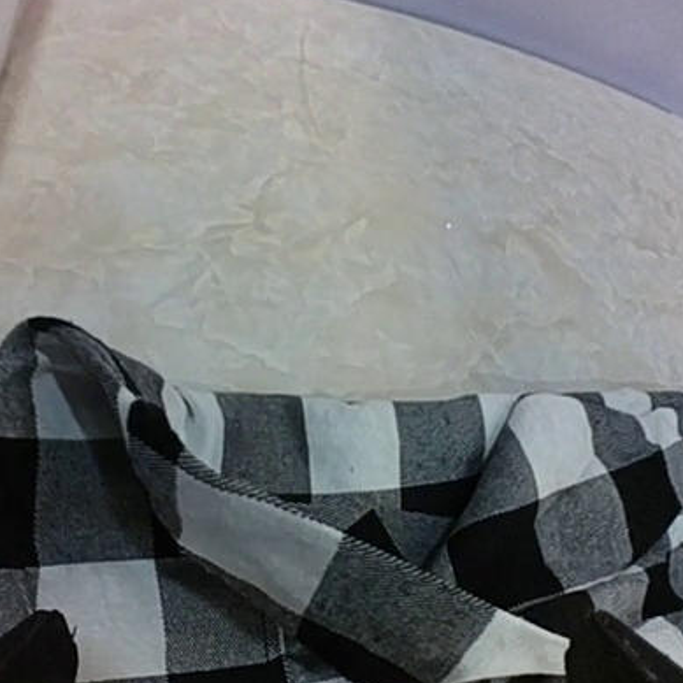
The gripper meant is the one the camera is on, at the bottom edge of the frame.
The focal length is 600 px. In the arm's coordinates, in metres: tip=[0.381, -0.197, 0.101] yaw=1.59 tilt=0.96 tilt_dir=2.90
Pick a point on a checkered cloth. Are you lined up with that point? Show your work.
Checkered cloth: at (306, 585)
Where the gripper would land if lowered straight down: (216, 642)
Gap right in the image ≈ 0.009 m
Gap up in the image ≈ 0.016 m
Image right, in the arm's axes = (cos(yaw), sin(yaw)) = (cos(1.59), sin(1.59)) = (-0.019, 1.000)
Image up, in the arm's axes = (-sin(yaw), cos(yaw)) = (-1.000, -0.019)
Move = gap right × image right + gap up × image up = 0.009 × (-0.019, 1.000) + 0.016 × (-1.000, -0.019) = (-0.016, 0.009) m
Goal = tip + move = (0.381, -0.197) + (-0.016, 0.009) = (0.365, -0.188) m
Distance to move = √((-0.016)² + 0.009²) = 0.018 m
Lined up (within 0.02 m)? 0.018 < 0.02, so yes
